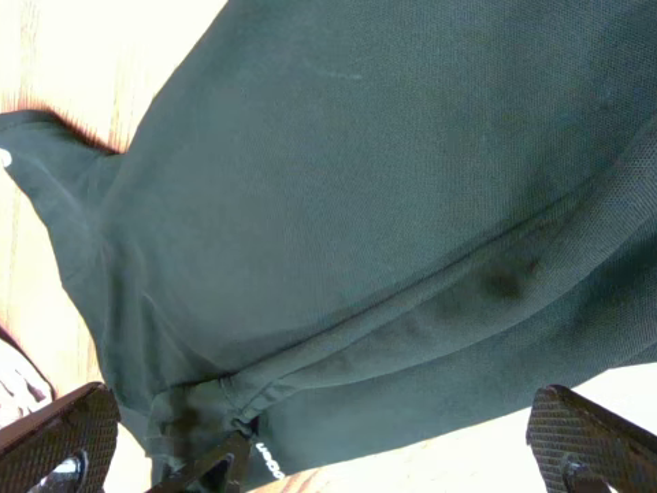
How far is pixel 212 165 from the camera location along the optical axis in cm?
27.9

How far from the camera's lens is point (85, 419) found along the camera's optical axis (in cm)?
8.3

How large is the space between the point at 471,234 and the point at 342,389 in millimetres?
139

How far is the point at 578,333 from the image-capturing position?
0.654 ft

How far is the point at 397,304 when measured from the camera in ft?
0.805

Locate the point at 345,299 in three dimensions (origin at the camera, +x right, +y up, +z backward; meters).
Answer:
(0.010, -0.031, -0.265)

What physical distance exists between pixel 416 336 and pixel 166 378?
0.265 m

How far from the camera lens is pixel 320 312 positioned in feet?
0.918

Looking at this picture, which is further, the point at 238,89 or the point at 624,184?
the point at 238,89

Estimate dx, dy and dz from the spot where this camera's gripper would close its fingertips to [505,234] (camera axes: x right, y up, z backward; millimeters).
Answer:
(81, 40, -107)

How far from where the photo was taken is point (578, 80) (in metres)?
0.165

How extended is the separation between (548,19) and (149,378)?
40.7cm

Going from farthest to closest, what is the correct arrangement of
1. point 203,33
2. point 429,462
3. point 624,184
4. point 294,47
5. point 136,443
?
point 136,443, point 429,462, point 203,33, point 294,47, point 624,184

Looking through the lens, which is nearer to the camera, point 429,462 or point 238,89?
point 238,89

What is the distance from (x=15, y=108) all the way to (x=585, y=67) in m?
0.429

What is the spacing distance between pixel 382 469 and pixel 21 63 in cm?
41.5

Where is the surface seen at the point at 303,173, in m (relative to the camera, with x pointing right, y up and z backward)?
(-0.014, 0.041, -0.246)

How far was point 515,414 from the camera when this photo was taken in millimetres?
235

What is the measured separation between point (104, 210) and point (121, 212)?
20 mm

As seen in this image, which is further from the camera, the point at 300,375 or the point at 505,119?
the point at 300,375

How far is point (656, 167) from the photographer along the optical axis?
0.162m

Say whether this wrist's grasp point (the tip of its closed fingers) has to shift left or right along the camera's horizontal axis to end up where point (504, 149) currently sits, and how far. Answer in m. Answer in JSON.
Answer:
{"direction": "right", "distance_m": 0.076}

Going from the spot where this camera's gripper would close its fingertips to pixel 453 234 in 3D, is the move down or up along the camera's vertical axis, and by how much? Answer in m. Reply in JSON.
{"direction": "up", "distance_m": 0.040}

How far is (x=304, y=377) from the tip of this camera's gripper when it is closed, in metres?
0.208

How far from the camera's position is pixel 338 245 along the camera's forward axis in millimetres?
253

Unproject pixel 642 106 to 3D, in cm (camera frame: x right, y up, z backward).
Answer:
(11.2, 5.0, -15.8)

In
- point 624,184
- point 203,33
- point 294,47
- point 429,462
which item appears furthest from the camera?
point 429,462
